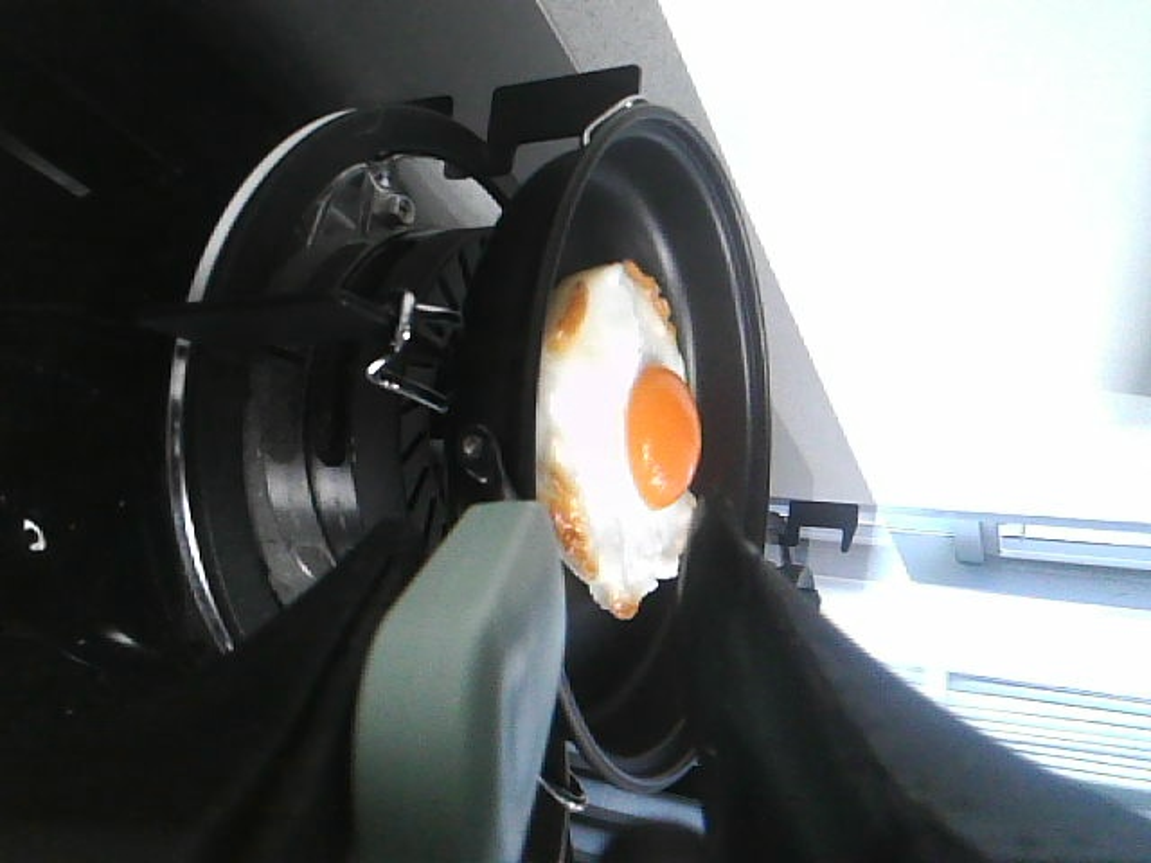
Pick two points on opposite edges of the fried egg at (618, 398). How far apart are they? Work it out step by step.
Real size ~ 9.7 cm
Endpoints: (618, 263), (618, 617)
Apparent size = 617 - 263 = 354 px
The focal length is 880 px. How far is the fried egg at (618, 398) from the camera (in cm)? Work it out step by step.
Distance from the camera = focal length * real size / apparent size = 880 * 9.7 / 354 = 24.1 cm
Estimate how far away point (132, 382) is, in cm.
18.7
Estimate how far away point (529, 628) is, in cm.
9.7
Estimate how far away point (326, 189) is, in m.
0.219
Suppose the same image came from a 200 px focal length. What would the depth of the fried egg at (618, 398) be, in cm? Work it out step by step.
Distance from the camera = focal length * real size / apparent size = 200 * 9.7 / 354 = 5.5 cm
